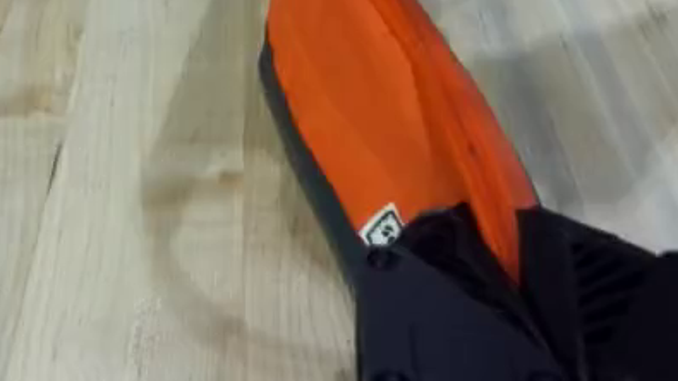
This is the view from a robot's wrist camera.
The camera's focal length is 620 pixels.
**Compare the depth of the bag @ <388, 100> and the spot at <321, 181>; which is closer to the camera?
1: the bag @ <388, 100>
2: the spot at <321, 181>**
1: the bag @ <388, 100>

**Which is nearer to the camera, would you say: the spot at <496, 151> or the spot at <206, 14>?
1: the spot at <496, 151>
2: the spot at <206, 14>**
1: the spot at <496, 151>

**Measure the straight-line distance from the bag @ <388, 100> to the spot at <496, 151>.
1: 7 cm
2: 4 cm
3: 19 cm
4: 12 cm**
2: 4 cm

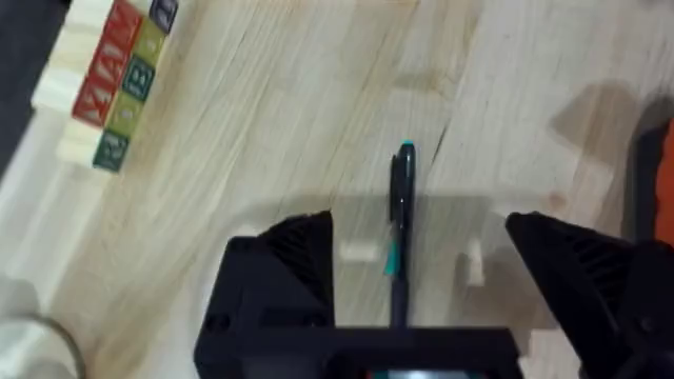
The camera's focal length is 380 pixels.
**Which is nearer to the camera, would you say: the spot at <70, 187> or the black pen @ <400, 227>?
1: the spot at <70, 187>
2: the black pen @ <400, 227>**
2: the black pen @ <400, 227>

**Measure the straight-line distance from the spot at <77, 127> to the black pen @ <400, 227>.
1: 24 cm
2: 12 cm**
1: 24 cm

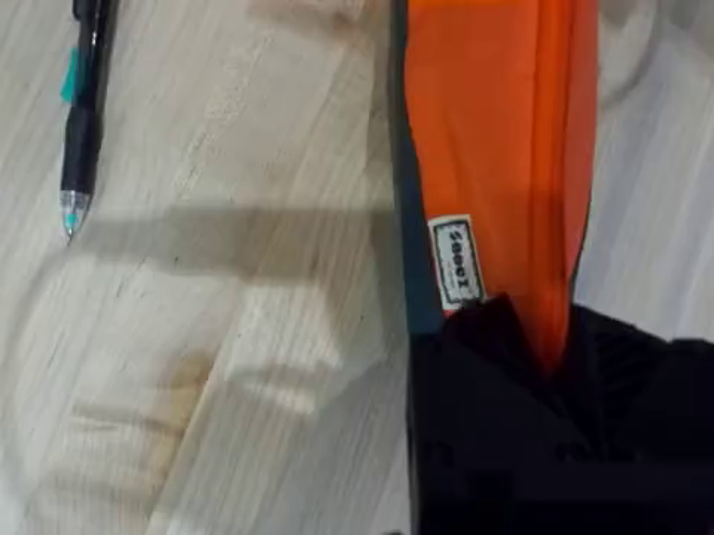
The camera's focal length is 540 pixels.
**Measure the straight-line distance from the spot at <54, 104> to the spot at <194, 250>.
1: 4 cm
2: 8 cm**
2: 8 cm

